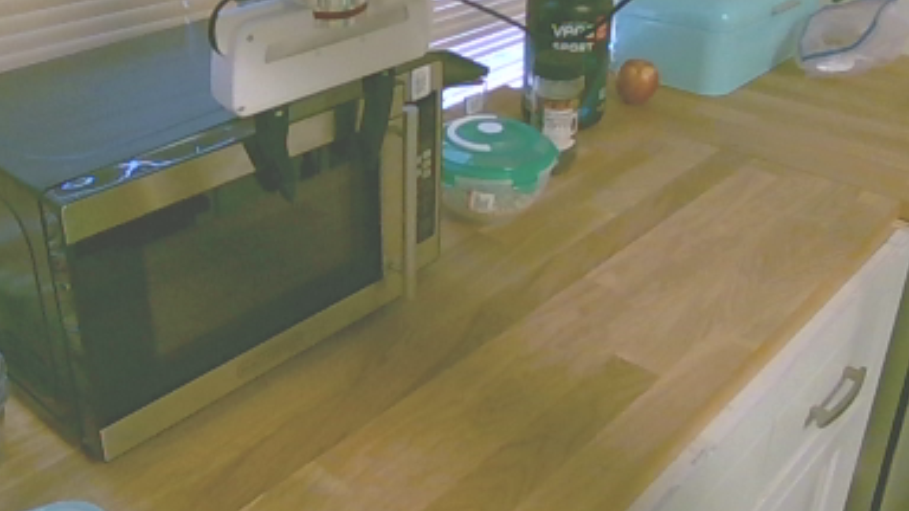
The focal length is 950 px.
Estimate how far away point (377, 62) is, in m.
0.774
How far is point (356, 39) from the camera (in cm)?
74.8
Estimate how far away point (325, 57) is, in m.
0.736
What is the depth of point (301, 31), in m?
0.713
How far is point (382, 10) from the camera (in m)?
0.756
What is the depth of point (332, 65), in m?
0.744
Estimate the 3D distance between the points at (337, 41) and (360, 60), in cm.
3.3
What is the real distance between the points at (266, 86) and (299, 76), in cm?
3.0
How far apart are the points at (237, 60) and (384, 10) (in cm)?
13.9
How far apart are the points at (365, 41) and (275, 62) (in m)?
0.086
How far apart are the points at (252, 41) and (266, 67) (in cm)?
2.7
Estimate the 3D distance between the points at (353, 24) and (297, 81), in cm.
6.5
